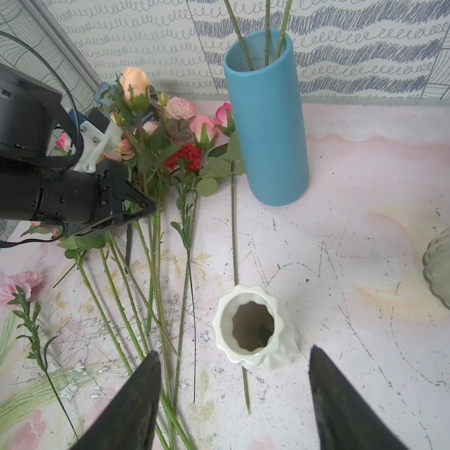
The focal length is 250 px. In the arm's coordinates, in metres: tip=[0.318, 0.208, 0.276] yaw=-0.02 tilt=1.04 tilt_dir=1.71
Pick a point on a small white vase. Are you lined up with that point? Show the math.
Small white vase: at (276, 355)
Where the gripper would land if lowered straight down: (287, 379)
Error right in the picture ≈ 0.006 m (measured in the arm's xy plane; from this camera angle, the point appears left of the landing spot)
Error up in the picture ≈ 0.011 m
Picture right, in the arm's axes = (cos(yaw), sin(yaw)) = (cos(-0.02), sin(-0.02)) = (1.000, -0.020)
Picture up, in the arm's axes = (-sin(yaw), cos(yaw)) = (0.020, 1.000)
Move = error right × picture right + error up × picture up = 0.006 × (1.000, -0.020) + 0.011 × (0.020, 1.000) = (0.006, 0.011) m
Target = tip + move = (0.318, 0.208) + (0.006, 0.011) = (0.324, 0.219) m
Length of the move = √(0.006² + 0.011²) = 0.013 m
Lined up (within 0.02 m)? 0.013 < 0.02, so yes
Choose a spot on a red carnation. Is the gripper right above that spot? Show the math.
Red carnation: at (188, 152)
Where the gripper would land if lowered straight down: (287, 379)
Error right in the picture ≈ -0.135 m
Error up in the picture ≈ 0.324 m
Picture right, in the arm's axes = (cos(yaw), sin(yaw)) = (cos(-0.02), sin(-0.02)) = (1.000, -0.020)
Picture up, in the arm's axes = (-sin(yaw), cos(yaw)) = (0.020, 1.000)
Move = error right × picture right + error up × picture up = -0.135 × (1.000, -0.020) + 0.324 × (0.020, 1.000) = (-0.129, 0.327) m
Target = tip + move = (0.318, 0.208) + (-0.129, 0.327) = (0.189, 0.535) m
Length of the move = √((-0.129)² + 0.327²) = 0.352 m
Lined up (within 0.02 m)? 0.352 ≥ 0.02, so no
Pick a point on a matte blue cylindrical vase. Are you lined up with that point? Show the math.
Matte blue cylindrical vase: at (263, 91)
Where the gripper would land if lowered straight down: (287, 379)
Error right in the picture ≈ 0.016 m (measured in the arm's xy plane; from this camera angle, the point appears left of the landing spot)
Error up in the picture ≈ 0.227 m
Picture right, in the arm's axes = (cos(yaw), sin(yaw)) = (cos(-0.02), sin(-0.02)) = (1.000, -0.020)
Picture up, in the arm's axes = (-sin(yaw), cos(yaw)) = (0.020, 1.000)
Move = error right × picture right + error up × picture up = 0.016 × (1.000, -0.020) + 0.227 × (0.020, 1.000) = (0.021, 0.227) m
Target = tip + move = (0.318, 0.208) + (0.021, 0.227) = (0.339, 0.435) m
Length of the move = √(0.021² + 0.227²) = 0.228 m
Lined up (within 0.02 m)? 0.228 ≥ 0.02, so no
